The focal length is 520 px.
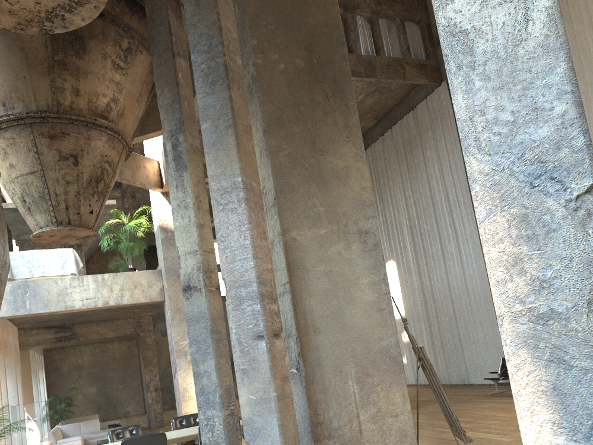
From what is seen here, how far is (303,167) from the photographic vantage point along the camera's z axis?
5.32 metres

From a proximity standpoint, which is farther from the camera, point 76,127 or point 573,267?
point 76,127

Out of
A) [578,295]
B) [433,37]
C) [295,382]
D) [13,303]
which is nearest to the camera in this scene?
[578,295]

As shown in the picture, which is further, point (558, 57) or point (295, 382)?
point (295, 382)

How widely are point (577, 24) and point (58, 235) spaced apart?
36.2 feet

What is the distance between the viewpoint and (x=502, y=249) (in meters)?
1.48

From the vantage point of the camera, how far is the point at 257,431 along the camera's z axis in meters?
3.76

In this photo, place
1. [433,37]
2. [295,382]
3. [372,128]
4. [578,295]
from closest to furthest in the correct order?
1. [578,295]
2. [295,382]
3. [433,37]
4. [372,128]

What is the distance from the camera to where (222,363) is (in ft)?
18.4

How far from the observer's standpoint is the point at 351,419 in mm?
4721

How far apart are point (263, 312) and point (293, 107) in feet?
7.90

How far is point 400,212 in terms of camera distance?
17.7m

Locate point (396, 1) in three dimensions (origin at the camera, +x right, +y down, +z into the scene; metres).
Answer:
(2.91, -6.34, 16.10)

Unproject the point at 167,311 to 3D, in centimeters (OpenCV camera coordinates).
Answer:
(-283, 194, 1131)

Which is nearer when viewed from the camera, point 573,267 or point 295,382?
point 573,267

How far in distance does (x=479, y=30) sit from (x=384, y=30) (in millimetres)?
15435

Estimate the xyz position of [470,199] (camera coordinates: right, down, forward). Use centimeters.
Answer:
(481, -61, 1465)

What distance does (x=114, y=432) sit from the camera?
28.2ft

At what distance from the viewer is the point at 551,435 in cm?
134

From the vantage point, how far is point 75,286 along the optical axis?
431 inches

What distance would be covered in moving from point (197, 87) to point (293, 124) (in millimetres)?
1213

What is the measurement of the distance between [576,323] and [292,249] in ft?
12.2

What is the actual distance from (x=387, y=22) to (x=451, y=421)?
15778mm
